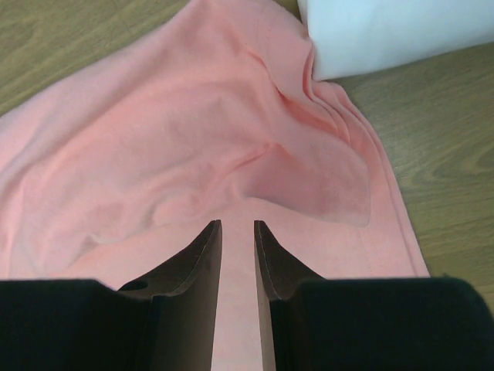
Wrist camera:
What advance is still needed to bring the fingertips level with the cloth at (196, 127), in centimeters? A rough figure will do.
6
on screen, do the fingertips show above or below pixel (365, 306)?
above
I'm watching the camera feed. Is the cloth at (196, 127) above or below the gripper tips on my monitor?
above
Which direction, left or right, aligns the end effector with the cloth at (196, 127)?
left
